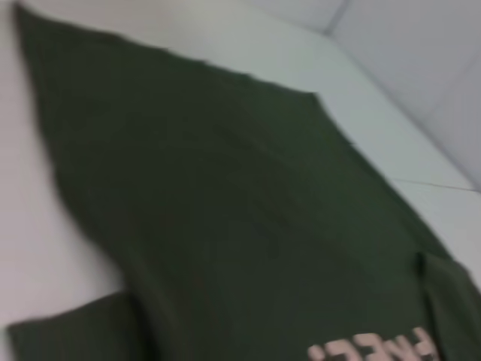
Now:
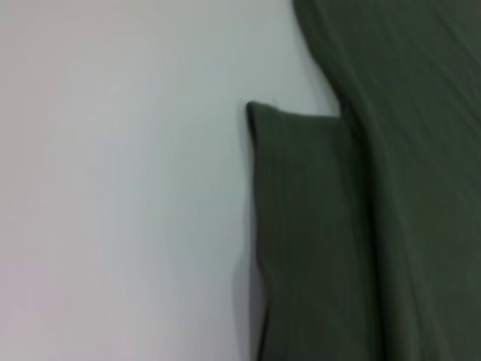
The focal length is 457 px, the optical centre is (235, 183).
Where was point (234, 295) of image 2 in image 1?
out of view
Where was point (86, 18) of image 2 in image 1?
out of view
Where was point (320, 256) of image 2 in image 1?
out of view
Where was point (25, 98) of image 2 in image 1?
out of view
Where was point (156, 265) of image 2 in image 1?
out of view
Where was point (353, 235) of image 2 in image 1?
out of view
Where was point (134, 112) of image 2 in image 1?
out of view
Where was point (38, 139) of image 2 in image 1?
out of view
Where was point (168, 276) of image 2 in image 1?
out of view
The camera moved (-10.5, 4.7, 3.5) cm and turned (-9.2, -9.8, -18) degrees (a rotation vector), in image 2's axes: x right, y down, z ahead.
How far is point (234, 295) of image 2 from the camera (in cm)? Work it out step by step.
Match in image 1: out of view, so can't triangulate
Depth by eye ~ 21.2 cm
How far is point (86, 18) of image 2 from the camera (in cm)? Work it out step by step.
Match in image 1: out of view, so can't triangulate
Depth by eye ~ 23.5 cm
